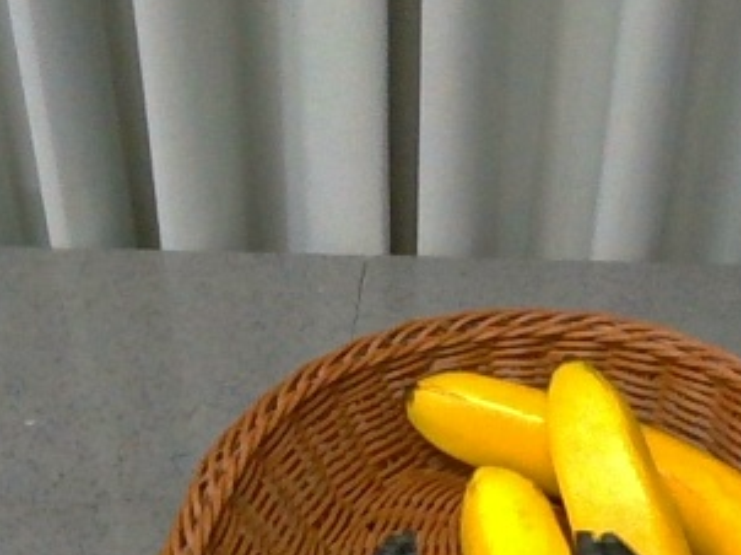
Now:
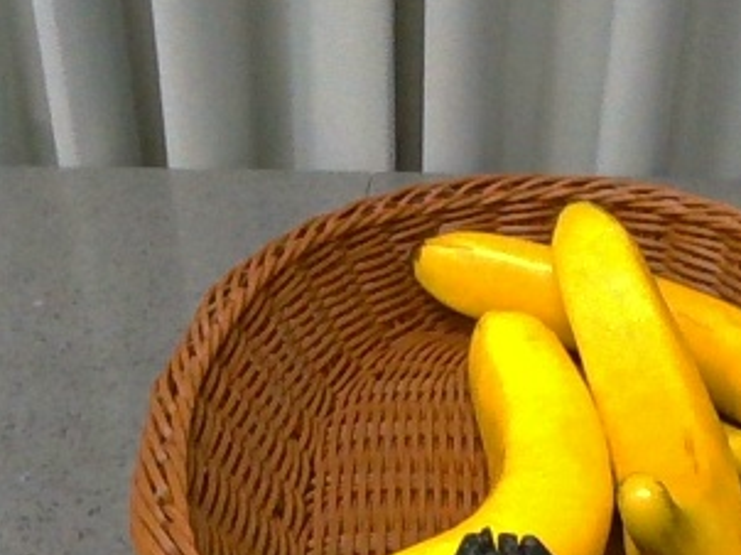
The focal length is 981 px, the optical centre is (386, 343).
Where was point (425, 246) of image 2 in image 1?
[419, 389]
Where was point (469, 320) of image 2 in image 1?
[463, 466]
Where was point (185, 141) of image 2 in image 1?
[177, 220]
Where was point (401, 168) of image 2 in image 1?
[396, 249]
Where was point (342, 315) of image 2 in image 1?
[335, 461]
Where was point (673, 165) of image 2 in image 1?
[670, 247]
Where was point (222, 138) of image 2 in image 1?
[215, 219]
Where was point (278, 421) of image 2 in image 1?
out of view
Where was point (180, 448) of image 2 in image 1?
out of view
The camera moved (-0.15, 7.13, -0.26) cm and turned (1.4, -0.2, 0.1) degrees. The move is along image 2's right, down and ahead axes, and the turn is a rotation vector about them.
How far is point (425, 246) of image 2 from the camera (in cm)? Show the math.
Match in image 1: (419, 389)
Lens distortion: small
Corrected for the turn = (419, 389) rotated by (-1.4, 0.2, -0.1) degrees = (423, 413)
Parallax in y = 413 - 246 = 167 px
Pixels from centre = 413 - 343 = 70 px
Depth = (focal length × move down - pixels from centre × move ahead) / parallax = (981 × 7.13 - 70 × (-0.26)) / 167 = (6994.53 - (-18.2)) / 167 = 7012.73 / 167 = 42.0 cm
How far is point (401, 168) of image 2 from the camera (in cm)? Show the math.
Match in image 1: (396, 249)
Lens distortion: small
Corrected for the turn = (396, 249) rotated by (-1.4, 0.2, -0.1) degrees = (399, 273)
Parallax in y = 273 - 168 = 105 px
Pixels from centre = 273 - 343 = -70 px
Depth = (focal length × move down - pixels from centre × move ahead) / parallax = (981 × 7.13 - (-70) × (-0.26)) / 105 = (6994.53 - 18.2) / 105 = 6976.33 / 105 = 66.4 cm
